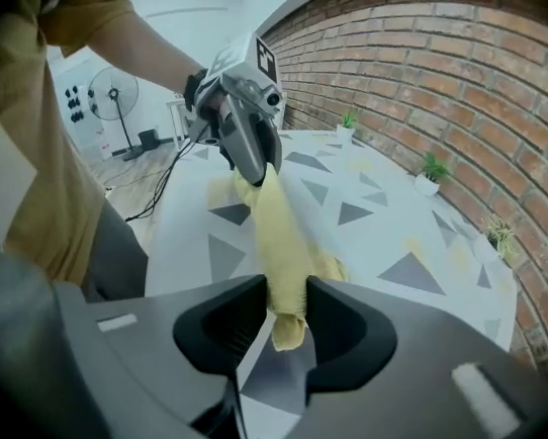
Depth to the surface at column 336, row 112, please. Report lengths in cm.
54.0 cm

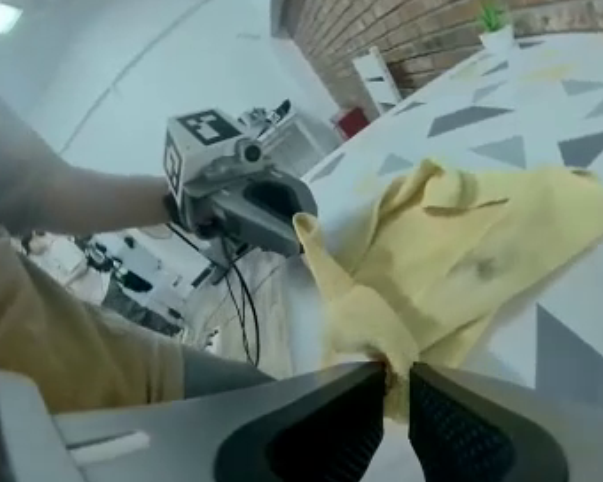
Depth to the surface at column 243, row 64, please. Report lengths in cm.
240.4 cm

